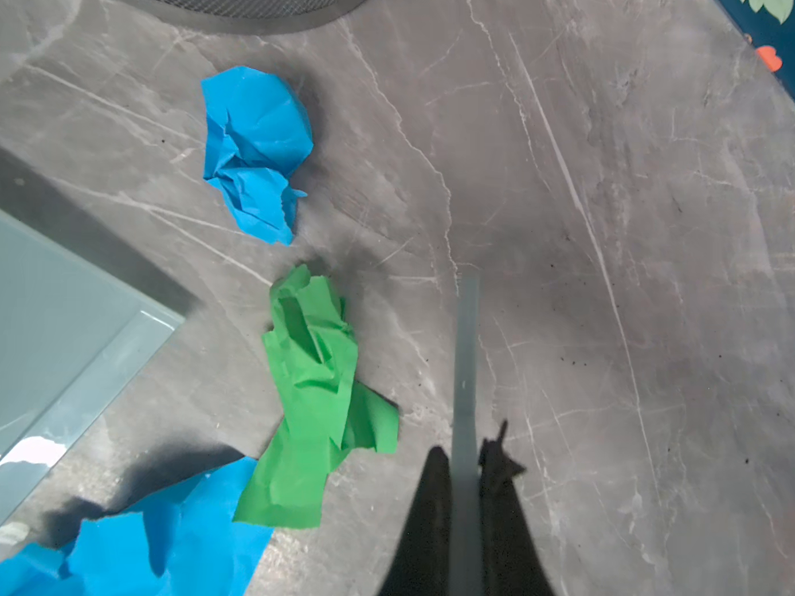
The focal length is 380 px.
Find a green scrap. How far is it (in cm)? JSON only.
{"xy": [340, 418], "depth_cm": 17.9}
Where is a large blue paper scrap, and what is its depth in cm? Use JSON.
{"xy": [172, 549], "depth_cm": 16.6}
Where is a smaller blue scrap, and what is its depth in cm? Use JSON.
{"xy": [259, 129], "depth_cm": 18.1}
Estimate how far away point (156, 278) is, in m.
0.180
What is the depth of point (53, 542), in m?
0.163
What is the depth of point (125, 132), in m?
0.178
